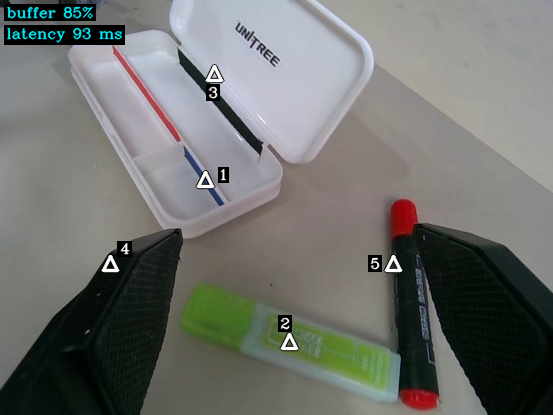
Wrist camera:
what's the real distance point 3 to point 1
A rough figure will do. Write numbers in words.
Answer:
Ten centimetres.
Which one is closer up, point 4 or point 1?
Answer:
Point 4.
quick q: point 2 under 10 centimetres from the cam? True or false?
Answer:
False.
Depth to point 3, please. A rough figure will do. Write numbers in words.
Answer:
Twenty-seven centimetres.
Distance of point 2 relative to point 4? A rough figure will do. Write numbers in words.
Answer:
Thirteen centimetres.
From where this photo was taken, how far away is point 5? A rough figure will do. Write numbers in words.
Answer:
Twenty-two centimetres.
